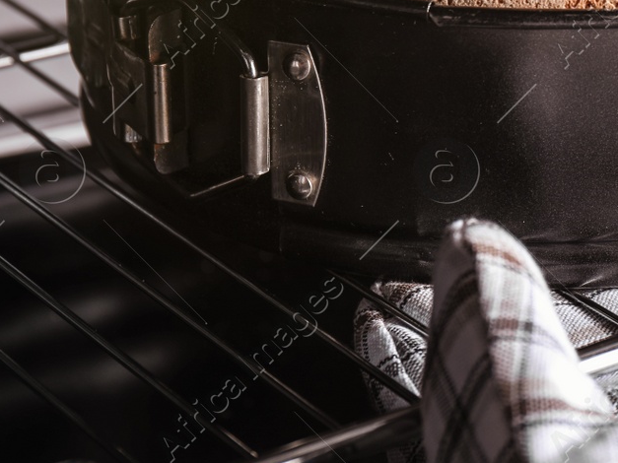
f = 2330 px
Depth estimate for the black nonstick cake pan seen at [537, 97], please. Tell me briefly.
Answer: About 592 mm.
